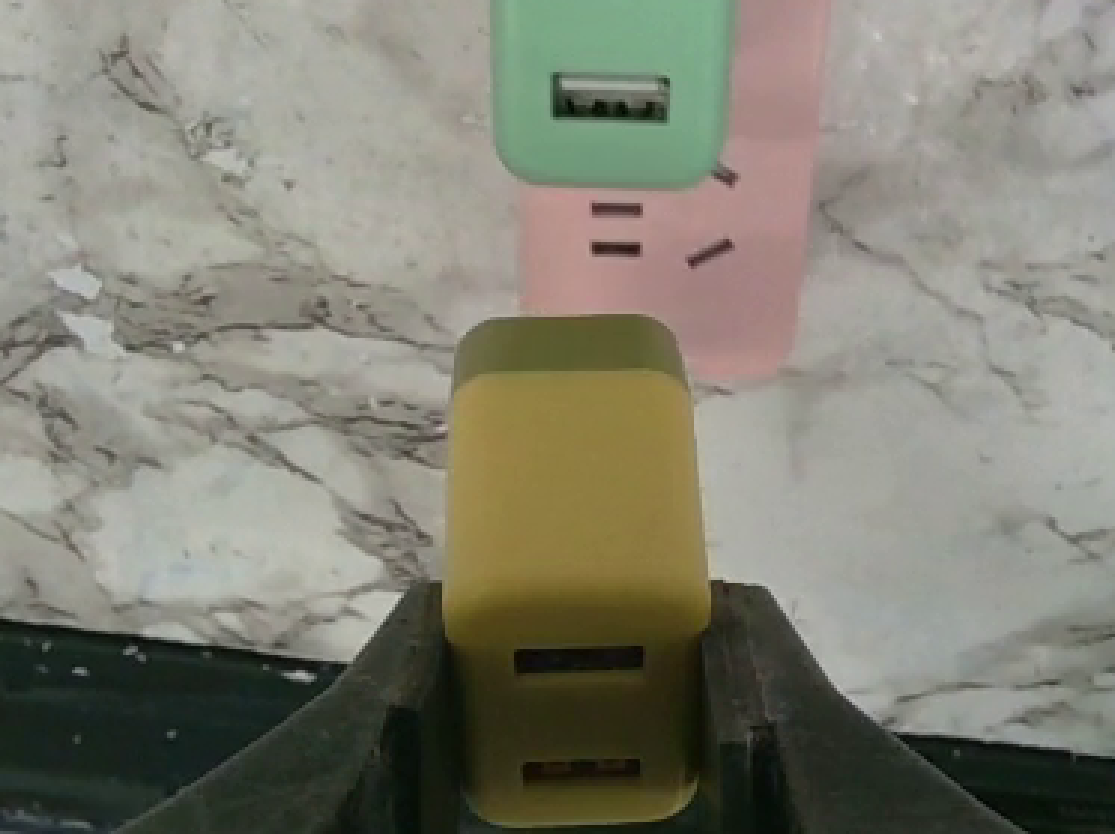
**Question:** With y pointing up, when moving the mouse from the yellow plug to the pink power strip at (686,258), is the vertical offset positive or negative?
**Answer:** Positive.

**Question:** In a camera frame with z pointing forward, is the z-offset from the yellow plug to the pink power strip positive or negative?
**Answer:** Positive.

